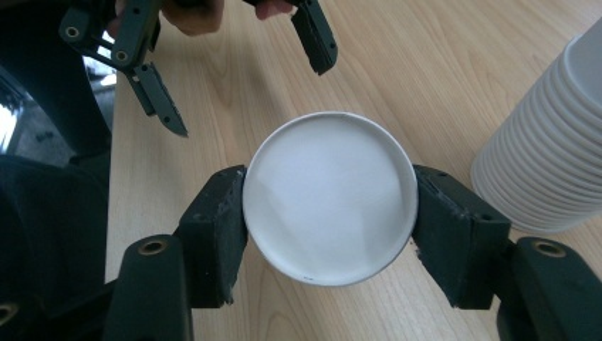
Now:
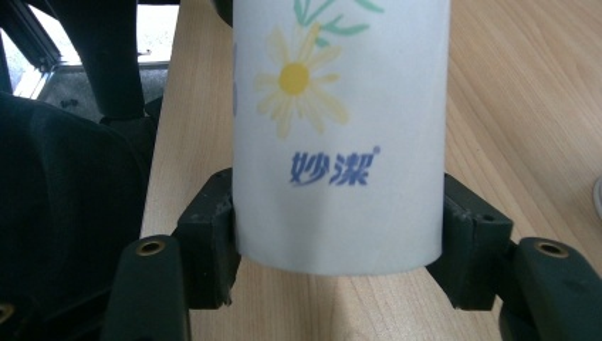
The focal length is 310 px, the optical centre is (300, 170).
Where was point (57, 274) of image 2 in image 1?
[45, 307]
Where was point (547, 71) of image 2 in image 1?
[443, 63]
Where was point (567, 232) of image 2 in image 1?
hidden
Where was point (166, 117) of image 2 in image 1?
[116, 160]
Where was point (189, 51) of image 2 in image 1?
[130, 95]
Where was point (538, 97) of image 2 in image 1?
[434, 89]
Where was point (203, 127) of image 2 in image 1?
[148, 164]
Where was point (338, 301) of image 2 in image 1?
[264, 292]
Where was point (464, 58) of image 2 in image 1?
[372, 62]
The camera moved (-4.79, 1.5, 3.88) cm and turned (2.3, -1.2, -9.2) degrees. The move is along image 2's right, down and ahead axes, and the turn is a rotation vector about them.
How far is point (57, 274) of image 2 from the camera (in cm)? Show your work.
Same point in image 1: (45, 307)
Lens distortion: small
Corrected for the turn = (45, 307) rotated by (-2.3, 1.2, 9.2) degrees = (32, 277)
Parallax in x = 32 - 57 = -25 px
Pixels from centre = 32 - 300 = -268 px
Depth = (focal length * move right - pixels from centre * move ahead) / parallax = (310 * (-4.79) - (-268) * 3.88) / (-25) = (-1484.9 - (-1039.84)) / (-25) = -445.06 / (-25) = 17.8 cm
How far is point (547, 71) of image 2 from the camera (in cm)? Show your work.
Same point in image 1: (443, 63)
Lens distortion: small
Corrected for the turn = (443, 63) rotated by (-2.3, 1.2, 9.2) degrees = (464, 100)
Parallax in x = 464 - 547 = -83 px
Pixels from centre = 464 - 300 = 164 px
Depth = (focal length * move right - pixels from centre * move ahead) / parallax = (310 * (-4.79) - 164 * 3.88) / (-83) = (-1484.9 - 636.32) / (-83) = -2121.22 / (-83) = 25.6 cm
